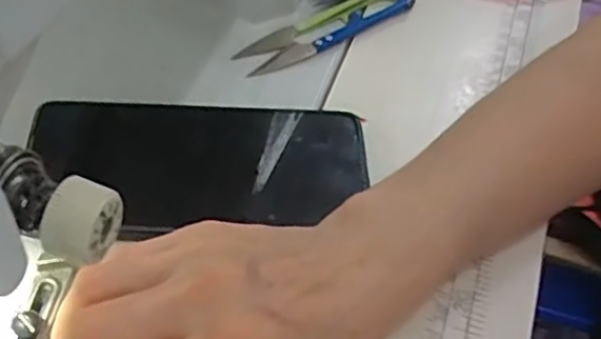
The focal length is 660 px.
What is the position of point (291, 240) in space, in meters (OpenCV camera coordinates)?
(-0.004, 0.029, 0.264)

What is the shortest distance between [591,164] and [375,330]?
0.432 ft

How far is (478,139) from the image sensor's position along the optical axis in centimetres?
30.5

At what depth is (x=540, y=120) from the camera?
1.006ft

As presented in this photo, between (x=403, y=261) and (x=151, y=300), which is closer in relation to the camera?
(x=151, y=300)

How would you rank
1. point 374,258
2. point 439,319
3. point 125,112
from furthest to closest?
point 125,112, point 439,319, point 374,258

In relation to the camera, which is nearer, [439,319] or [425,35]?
[439,319]

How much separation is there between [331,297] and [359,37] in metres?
0.20

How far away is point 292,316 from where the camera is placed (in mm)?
231

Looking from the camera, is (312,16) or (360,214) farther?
(312,16)

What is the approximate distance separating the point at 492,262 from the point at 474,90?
0.365 feet

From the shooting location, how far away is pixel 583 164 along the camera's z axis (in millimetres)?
308

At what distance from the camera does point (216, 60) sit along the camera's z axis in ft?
1.24

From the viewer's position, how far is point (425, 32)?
405mm

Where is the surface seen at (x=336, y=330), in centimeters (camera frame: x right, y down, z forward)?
(1.3, 5.9, 24.0)

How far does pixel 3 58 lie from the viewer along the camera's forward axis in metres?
0.16

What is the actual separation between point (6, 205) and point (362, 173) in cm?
20.1

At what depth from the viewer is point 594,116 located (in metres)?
0.32

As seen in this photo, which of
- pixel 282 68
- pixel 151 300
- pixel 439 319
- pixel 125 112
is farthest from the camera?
pixel 282 68

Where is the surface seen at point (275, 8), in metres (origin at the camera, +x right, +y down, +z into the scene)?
(-0.016, -0.093, 0.397)

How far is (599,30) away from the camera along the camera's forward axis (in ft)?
1.15

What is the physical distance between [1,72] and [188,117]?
181 millimetres

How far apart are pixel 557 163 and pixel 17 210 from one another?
0.758 feet
